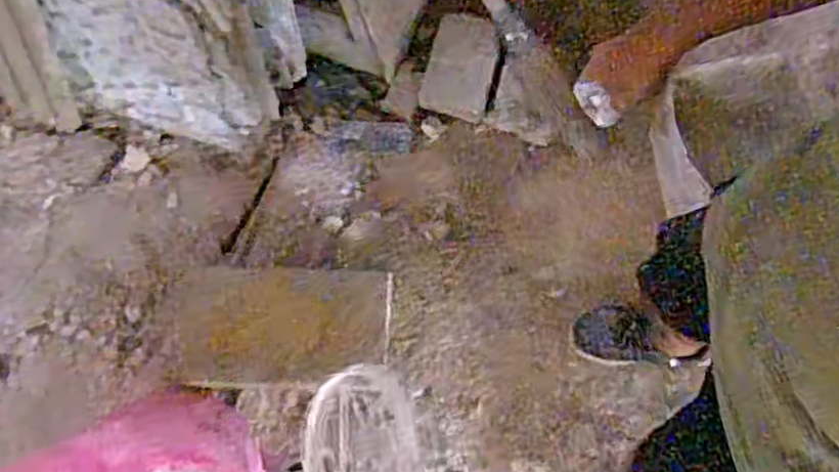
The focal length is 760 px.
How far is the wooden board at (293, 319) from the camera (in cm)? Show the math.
Edges: (169, 321), (391, 321)
Actual span ≈ 41.5 cm
Span in the image = 391 − 169 = 222 px
Depth = focal length × actual span / span in the image = 760 × 41.5 / 222 = 142.1 cm
